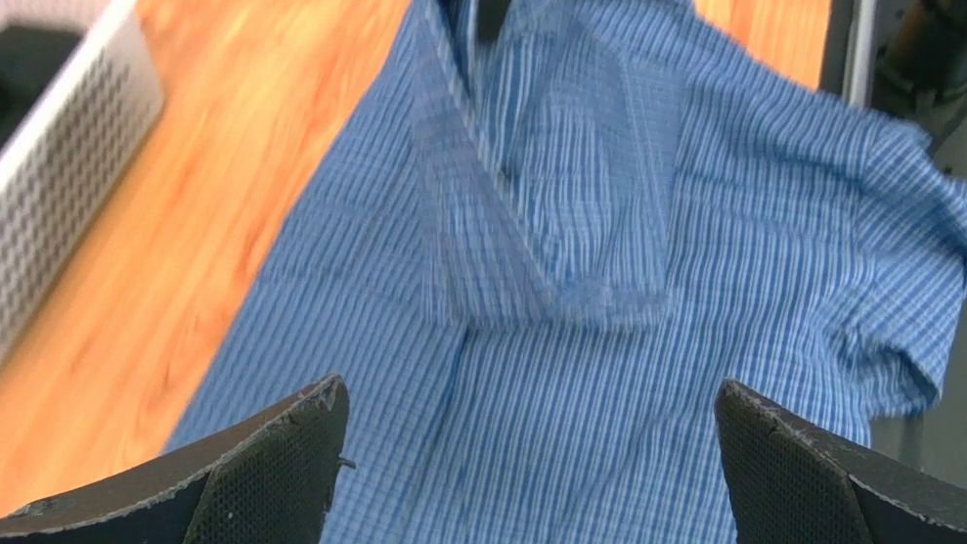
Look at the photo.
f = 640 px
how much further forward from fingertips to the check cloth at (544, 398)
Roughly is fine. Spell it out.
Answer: Five inches
